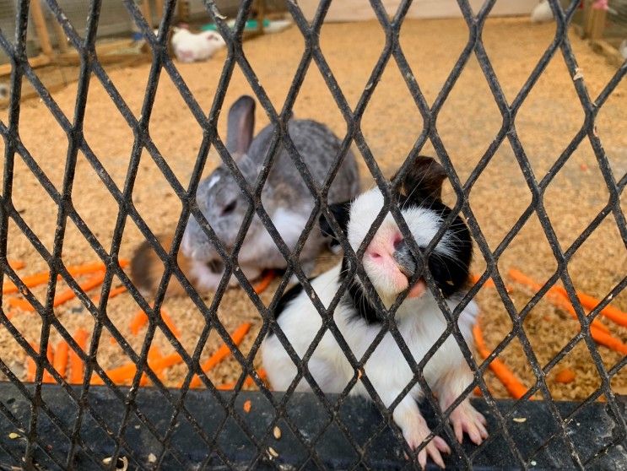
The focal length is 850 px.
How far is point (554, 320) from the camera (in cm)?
159.9
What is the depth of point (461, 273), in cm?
122.3
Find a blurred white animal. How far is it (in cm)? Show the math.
Pixel: (195, 45)
Edge pixels: (172, 45), (224, 43)
Apparent size = sqrt((224 - 172)**2 + (45 - 43)**2) = 52 px
Actual size ~ 20.0 cm
Distance = focal length * actual size / apparent size = 850 * 20.0 / 52 = 326.9 cm
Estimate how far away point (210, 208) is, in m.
1.79
